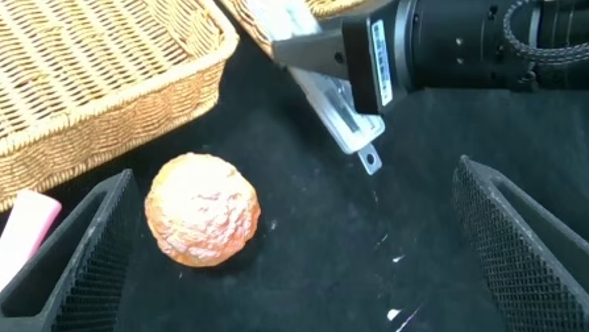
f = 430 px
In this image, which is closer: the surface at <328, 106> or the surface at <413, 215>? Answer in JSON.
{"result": "surface at <328, 106>"}
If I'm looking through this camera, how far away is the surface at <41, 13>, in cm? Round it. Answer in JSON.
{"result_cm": 33}
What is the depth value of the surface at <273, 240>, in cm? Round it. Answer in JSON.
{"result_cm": 31}
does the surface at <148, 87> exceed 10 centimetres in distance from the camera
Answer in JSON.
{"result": true}
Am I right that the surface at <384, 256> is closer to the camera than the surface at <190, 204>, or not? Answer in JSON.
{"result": false}
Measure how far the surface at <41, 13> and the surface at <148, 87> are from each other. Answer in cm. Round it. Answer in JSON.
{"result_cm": 15}
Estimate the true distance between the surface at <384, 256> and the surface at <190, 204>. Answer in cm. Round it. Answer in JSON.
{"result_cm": 17}
